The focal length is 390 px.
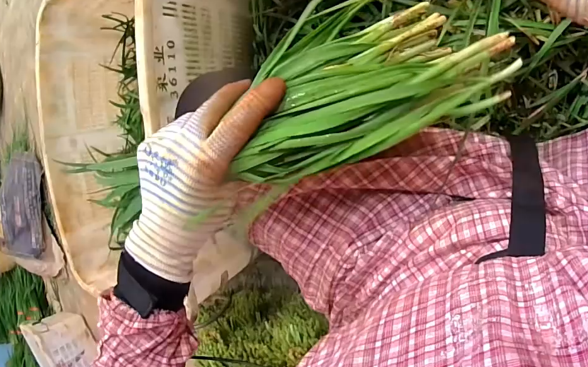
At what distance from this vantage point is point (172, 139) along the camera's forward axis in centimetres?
28.1

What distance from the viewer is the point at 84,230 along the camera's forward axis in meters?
0.845

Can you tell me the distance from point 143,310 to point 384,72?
0.264 meters

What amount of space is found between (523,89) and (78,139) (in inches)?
38.35

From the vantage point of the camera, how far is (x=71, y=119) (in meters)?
0.857

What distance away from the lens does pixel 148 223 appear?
11.99 inches

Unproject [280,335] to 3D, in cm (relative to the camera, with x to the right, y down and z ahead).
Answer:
(-4.3, 30.7, 75.0)

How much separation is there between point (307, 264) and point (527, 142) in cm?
27.8

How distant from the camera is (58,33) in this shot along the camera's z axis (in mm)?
780

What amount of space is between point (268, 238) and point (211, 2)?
0.485 m

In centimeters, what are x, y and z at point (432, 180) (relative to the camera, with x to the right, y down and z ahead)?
(13.8, -0.2, 37.2)

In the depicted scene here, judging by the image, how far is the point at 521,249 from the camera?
0.267 meters

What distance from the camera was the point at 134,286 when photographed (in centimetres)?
29.1

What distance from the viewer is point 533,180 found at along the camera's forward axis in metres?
0.314

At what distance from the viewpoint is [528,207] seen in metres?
0.291

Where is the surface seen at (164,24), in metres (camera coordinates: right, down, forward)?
(-0.225, -0.243, 0.570)
